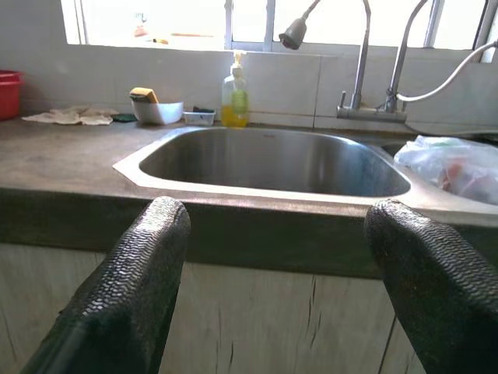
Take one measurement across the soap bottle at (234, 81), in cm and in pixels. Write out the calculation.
Real size ≈ 18.7 cm
Edges: (234, 51), (234, 127)
Size in the image = 127 - 51 = 76 px
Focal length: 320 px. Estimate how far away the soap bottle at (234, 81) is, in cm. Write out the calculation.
Distance = focal length × real size / size in the image = 320 × 18.7 / 76 = 78.7 cm
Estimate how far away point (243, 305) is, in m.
0.43
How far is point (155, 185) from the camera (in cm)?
40.5
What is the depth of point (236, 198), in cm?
37.4
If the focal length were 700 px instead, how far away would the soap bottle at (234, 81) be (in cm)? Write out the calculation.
Distance = focal length × real size / size in the image = 700 × 18.7 / 76 = 172.2 cm
